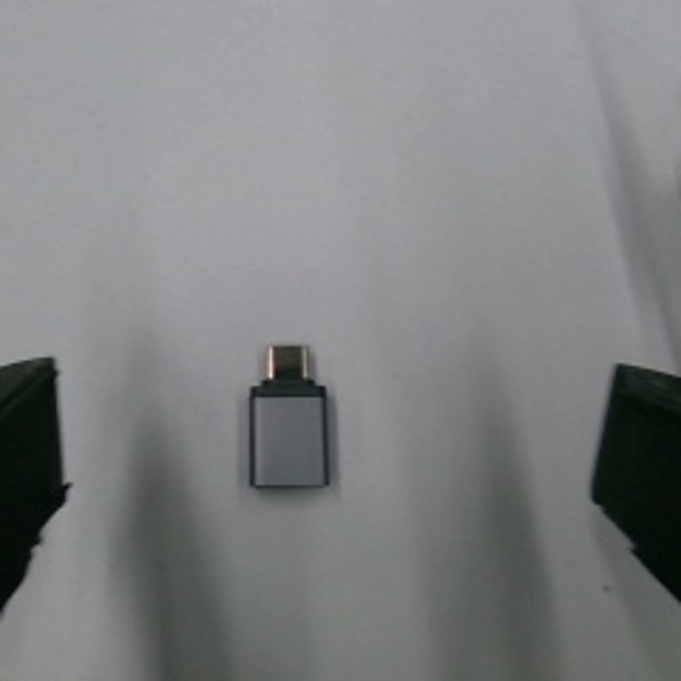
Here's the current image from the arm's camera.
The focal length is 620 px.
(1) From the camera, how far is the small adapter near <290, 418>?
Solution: Roughly 113 millimetres
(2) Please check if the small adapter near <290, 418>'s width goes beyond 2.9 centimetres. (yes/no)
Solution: No
